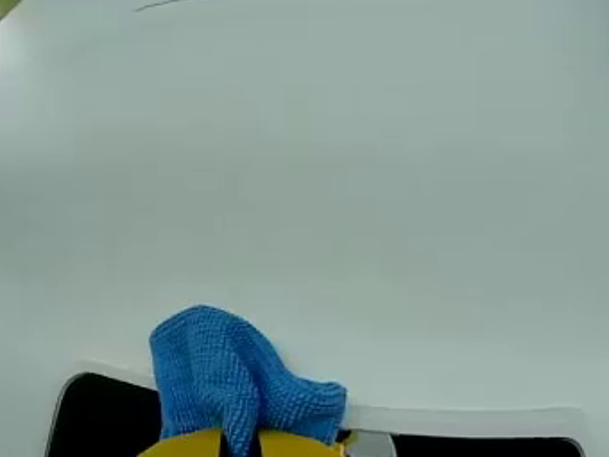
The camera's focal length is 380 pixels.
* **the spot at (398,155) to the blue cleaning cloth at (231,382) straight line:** 13.5 cm
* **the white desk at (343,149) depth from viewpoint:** 18.9 cm
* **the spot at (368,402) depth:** 12.7 cm
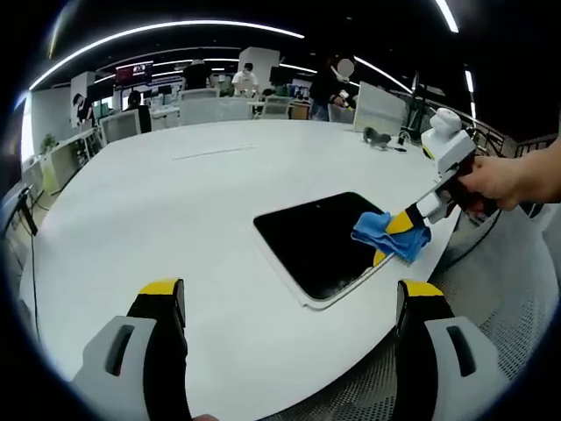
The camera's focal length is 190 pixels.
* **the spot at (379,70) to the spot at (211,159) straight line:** 569.9 cm
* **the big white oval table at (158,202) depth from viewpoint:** 31.2 cm
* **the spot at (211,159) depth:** 51.1 cm
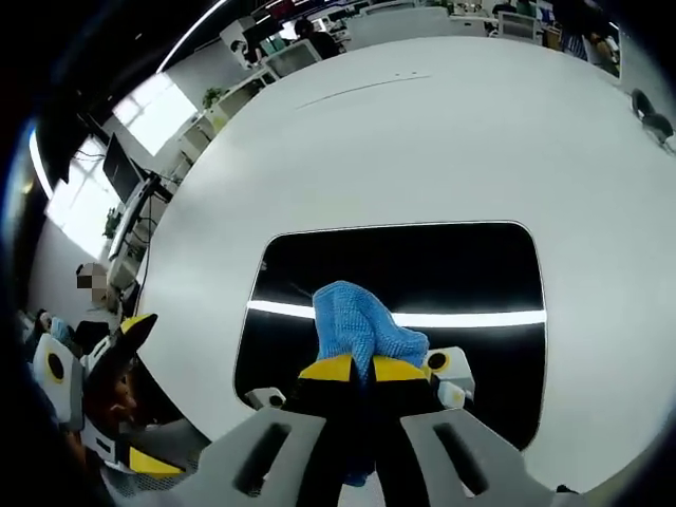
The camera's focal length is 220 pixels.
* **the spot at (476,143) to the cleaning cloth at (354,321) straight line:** 21.8 cm
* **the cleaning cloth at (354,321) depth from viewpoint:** 11.2 cm
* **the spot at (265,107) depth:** 55.7 cm
